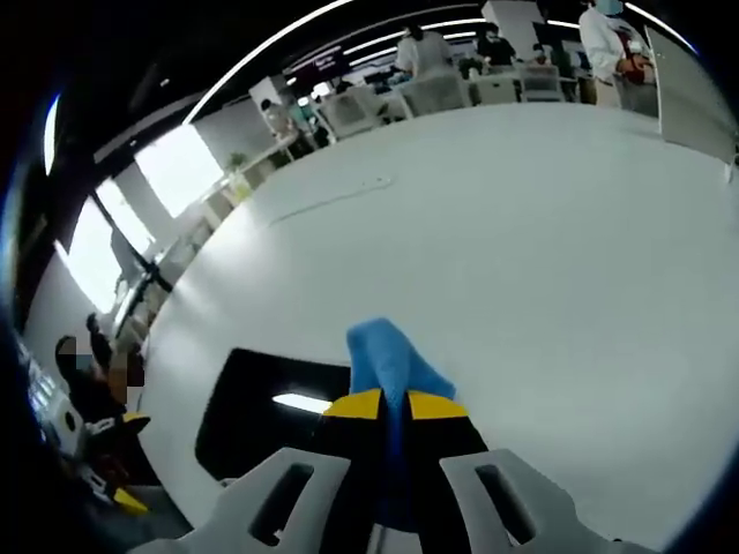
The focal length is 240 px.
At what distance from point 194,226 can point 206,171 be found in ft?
3.962

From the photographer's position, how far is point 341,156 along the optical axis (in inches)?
27.21

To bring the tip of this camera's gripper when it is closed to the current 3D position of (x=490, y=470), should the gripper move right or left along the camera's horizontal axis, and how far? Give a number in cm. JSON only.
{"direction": "right", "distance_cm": 2.0}

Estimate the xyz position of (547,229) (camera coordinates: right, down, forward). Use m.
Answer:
(0.175, -0.057, 0.211)

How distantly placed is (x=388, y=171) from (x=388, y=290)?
31.2 centimetres

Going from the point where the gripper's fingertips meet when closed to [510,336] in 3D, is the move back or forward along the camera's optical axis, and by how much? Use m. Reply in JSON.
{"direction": "forward", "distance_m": 0.032}

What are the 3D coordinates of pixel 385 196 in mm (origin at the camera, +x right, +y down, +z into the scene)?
(4, -138, 376)

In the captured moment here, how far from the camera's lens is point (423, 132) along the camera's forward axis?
0.593 meters

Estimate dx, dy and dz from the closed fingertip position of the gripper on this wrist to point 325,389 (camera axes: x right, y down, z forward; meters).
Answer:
(-0.058, 0.031, 0.053)

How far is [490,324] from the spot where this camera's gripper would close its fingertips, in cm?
8.7

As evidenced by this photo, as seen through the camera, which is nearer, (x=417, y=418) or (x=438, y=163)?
(x=417, y=418)

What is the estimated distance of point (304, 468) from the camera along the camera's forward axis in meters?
0.052

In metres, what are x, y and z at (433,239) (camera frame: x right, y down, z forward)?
(0.056, -0.048, 0.263)

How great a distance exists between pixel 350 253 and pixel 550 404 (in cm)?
26.5

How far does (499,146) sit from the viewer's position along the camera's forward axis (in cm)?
38.2

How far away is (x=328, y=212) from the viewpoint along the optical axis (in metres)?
0.414

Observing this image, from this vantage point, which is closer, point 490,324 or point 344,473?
point 344,473

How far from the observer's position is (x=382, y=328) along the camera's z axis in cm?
13.7

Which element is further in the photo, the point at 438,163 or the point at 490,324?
the point at 438,163

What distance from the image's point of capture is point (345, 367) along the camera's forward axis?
188 mm

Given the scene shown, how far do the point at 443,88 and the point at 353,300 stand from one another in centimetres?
169.8

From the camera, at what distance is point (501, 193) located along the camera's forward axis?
10.95 inches

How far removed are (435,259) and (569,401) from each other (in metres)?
0.180

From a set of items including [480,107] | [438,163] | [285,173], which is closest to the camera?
[438,163]

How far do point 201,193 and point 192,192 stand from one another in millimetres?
213

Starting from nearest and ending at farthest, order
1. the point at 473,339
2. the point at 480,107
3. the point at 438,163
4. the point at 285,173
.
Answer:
the point at 473,339
the point at 438,163
the point at 480,107
the point at 285,173

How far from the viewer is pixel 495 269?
0.673ft
